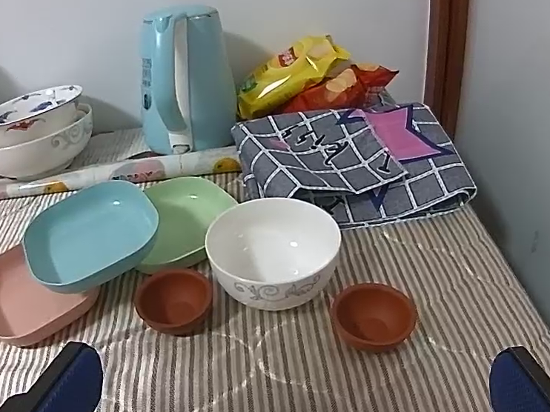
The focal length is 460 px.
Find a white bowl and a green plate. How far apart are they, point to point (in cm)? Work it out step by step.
White bowl: pixel (273, 251), depth ≈ 45.1 cm
Green plate: pixel (186, 204), depth ≈ 54.1 cm
Offset across the image ≈ 12.0 cm
Depth offset = 54.1 − 45.1 = 9.0 cm
Straight-line distance = √(offset across the image² + depth offset²) = √(12.0² + 9.0²) = 15.0 cm
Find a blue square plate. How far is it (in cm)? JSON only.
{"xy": [100, 231], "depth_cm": 45.1}
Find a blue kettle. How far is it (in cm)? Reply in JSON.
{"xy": [190, 101], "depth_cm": 58.9}
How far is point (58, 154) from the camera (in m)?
0.58
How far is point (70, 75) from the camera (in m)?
0.68
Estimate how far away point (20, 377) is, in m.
0.34
